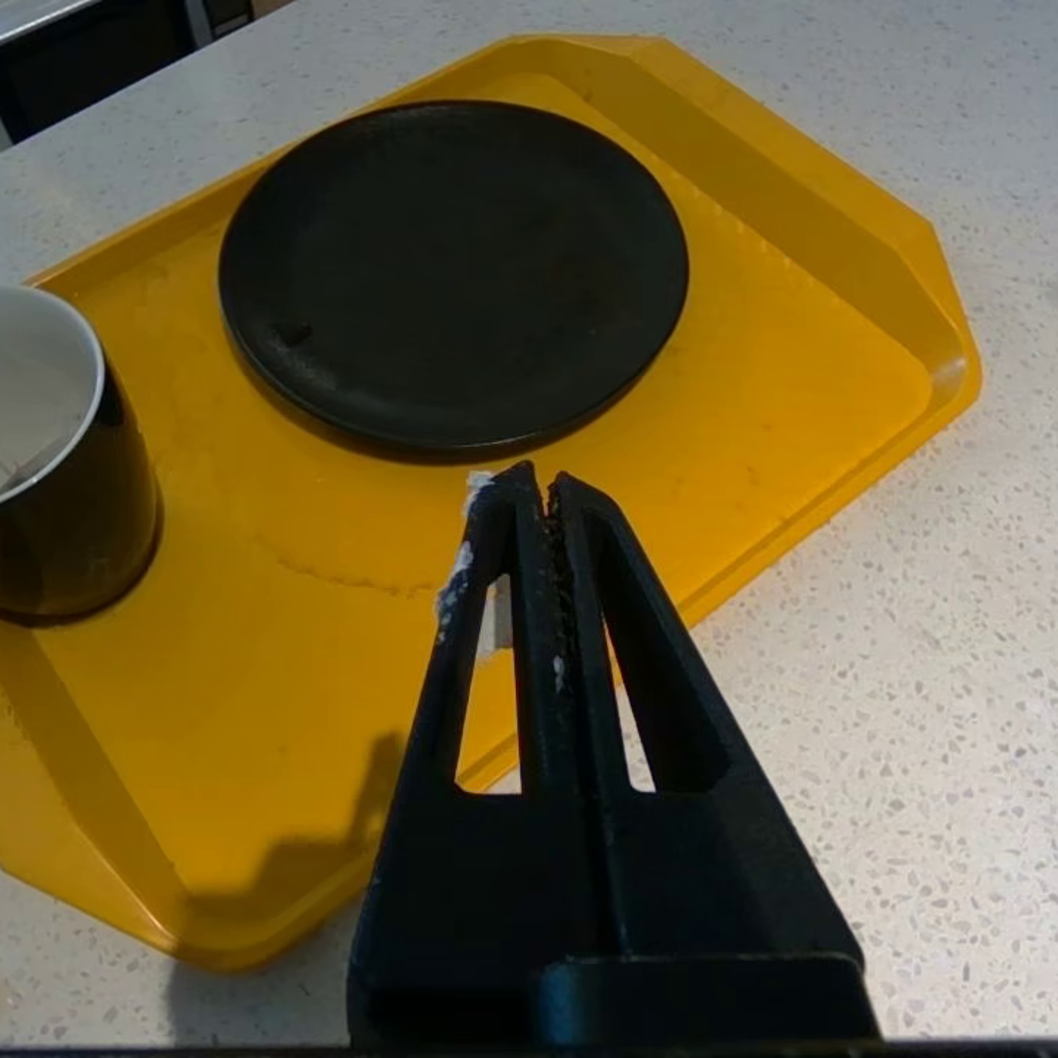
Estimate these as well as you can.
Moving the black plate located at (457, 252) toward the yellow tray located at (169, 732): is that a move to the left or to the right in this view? Left
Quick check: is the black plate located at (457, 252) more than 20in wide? No
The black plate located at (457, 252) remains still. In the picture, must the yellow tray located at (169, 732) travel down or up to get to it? Up
